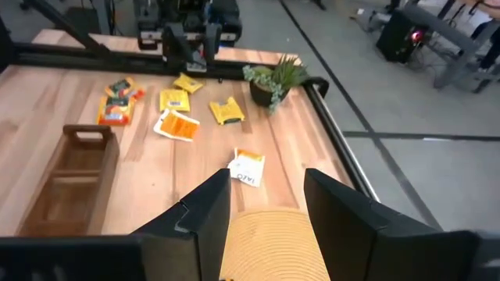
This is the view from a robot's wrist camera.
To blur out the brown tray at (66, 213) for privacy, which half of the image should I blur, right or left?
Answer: Left
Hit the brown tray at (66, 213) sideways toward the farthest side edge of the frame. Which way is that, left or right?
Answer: Right
